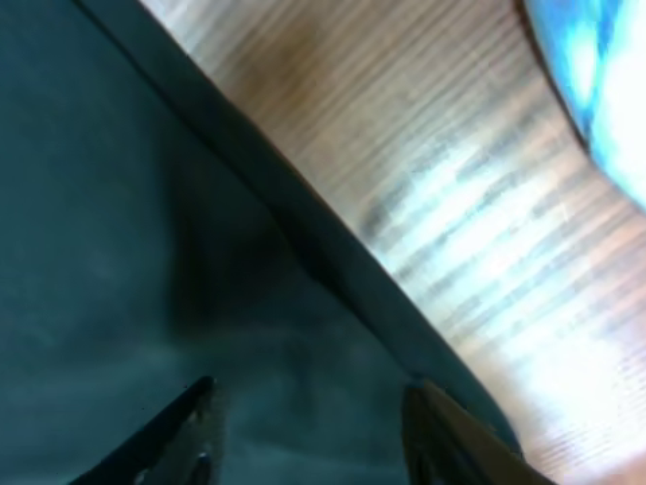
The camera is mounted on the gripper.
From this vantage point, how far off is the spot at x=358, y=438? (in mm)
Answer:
160 millimeters.
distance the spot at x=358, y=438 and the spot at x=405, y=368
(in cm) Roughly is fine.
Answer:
4 centimeters.
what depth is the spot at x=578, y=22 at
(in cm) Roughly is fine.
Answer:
8 centimeters.
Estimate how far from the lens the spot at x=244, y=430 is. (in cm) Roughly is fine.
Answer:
16 centimeters.
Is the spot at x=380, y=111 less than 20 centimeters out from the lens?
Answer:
Yes.
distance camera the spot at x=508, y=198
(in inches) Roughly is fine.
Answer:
4 inches.
